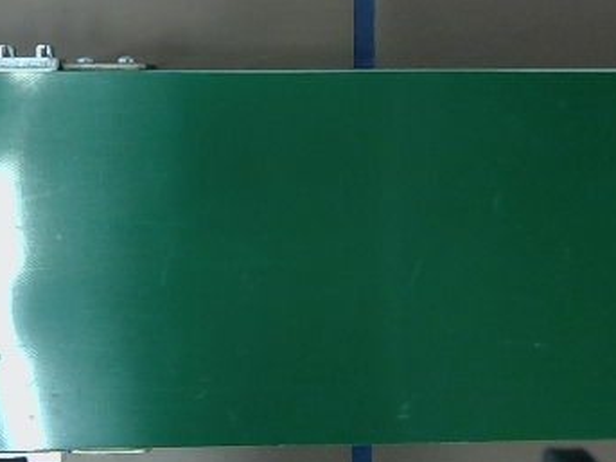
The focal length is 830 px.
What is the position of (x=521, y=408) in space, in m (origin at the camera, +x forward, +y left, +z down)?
(0.356, -0.086, 0.072)

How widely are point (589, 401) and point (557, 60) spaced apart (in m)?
0.158

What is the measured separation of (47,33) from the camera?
0.368 metres

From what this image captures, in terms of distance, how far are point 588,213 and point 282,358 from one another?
13.6 cm

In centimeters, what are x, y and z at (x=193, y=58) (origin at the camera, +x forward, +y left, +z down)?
(38.0, 5.3, -8.0)

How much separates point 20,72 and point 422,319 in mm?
186

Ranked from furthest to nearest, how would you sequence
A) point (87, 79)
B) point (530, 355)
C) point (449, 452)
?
1. point (449, 452)
2. point (530, 355)
3. point (87, 79)

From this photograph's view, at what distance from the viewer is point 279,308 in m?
0.336

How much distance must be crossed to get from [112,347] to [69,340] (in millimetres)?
17

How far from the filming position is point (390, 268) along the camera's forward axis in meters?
0.341

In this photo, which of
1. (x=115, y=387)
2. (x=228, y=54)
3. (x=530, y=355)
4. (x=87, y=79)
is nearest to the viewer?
(x=87, y=79)

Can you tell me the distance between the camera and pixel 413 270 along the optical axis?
13.47 inches

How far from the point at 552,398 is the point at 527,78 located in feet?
0.429

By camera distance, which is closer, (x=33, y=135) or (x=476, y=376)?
(x=33, y=135)

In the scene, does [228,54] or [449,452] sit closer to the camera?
[228,54]

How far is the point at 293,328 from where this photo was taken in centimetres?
33.8

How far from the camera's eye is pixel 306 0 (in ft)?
1.257

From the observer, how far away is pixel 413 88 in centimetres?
32.9

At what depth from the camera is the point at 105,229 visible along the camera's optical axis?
1.054 feet

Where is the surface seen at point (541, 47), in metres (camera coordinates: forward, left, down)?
(0.403, -0.111, -0.088)

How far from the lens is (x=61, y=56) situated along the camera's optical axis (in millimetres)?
371

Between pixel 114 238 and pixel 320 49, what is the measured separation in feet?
0.451

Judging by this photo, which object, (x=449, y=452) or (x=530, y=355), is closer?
(x=530, y=355)
